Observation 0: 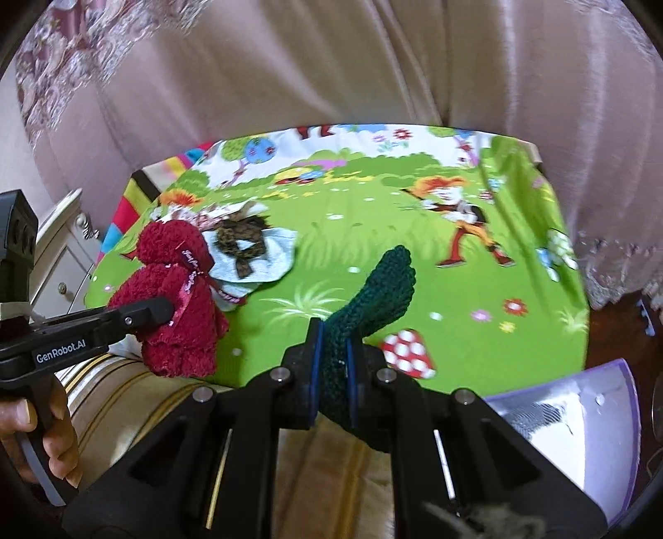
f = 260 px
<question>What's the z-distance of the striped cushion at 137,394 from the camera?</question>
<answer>around 17.2 cm</answer>
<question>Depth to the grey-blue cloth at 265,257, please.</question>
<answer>around 32.8 cm</answer>
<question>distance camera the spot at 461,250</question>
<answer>around 33.0 cm</answer>
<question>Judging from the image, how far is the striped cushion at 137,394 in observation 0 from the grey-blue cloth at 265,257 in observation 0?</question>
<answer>around 23.6 cm</answer>
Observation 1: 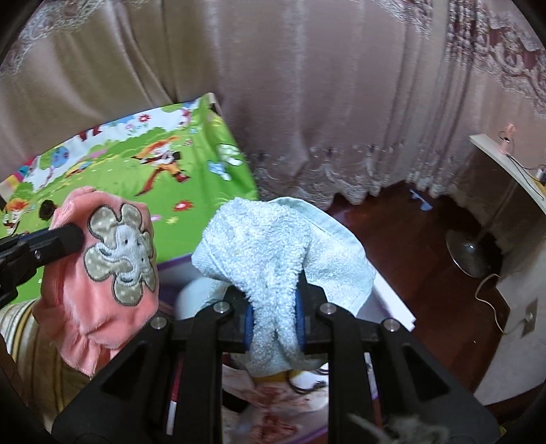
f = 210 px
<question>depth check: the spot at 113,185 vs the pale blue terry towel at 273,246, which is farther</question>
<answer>the spot at 113,185</answer>
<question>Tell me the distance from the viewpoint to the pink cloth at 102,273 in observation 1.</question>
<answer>around 9.6 cm</answer>
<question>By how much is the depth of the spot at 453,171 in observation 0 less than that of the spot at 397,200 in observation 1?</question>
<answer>84.3 cm</answer>
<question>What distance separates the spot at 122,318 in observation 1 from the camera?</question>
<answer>around 9.6 cm</answer>
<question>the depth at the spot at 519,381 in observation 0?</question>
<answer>around 18.7 cm</answer>
